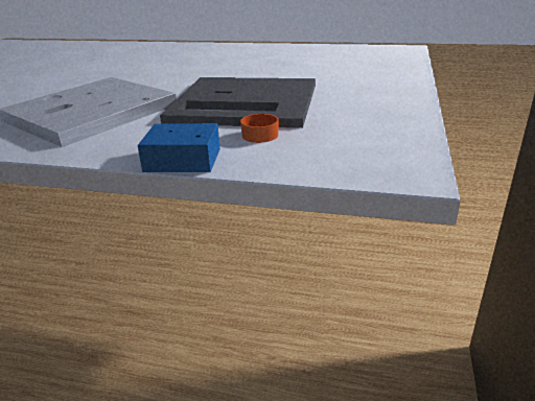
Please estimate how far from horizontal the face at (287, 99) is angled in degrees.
0 deg
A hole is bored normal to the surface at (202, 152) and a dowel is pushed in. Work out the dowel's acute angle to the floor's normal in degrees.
89 deg
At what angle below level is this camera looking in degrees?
30 deg
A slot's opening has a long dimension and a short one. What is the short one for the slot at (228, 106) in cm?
4 cm
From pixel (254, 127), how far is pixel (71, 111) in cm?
27 cm
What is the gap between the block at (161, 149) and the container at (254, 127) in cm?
4 cm
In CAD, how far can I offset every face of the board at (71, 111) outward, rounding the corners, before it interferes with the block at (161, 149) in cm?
11 cm
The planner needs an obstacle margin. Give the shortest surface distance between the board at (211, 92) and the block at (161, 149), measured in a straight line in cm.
7 cm
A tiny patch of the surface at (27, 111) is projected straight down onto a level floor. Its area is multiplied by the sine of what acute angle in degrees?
90 deg
